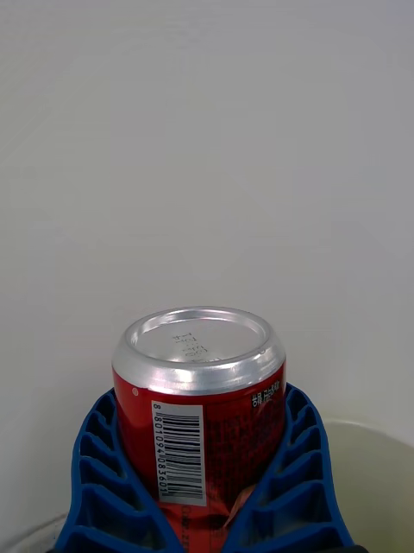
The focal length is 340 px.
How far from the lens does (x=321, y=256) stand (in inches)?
11.55

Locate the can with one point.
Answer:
[201,406]

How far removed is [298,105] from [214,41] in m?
0.074

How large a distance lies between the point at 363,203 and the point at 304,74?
123 millimetres

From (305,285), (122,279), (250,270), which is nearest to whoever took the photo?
(122,279)

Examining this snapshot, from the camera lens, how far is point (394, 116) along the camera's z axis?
297 millimetres

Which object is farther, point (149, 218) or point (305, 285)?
point (305, 285)

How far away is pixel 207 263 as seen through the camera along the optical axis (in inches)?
9.37

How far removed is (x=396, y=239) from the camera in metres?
0.339

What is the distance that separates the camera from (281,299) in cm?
28.2

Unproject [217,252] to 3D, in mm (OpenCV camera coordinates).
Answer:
(8, -18, 240)

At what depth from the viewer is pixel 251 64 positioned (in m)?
0.227

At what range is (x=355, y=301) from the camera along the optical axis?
0.334 m

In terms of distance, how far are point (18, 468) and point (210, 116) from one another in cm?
25.1

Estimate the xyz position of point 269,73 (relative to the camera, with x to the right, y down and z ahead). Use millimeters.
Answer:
(44, -142, 233)

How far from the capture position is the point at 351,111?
0.270m

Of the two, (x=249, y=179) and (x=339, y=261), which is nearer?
(x=249, y=179)

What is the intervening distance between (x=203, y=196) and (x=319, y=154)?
0.344 feet
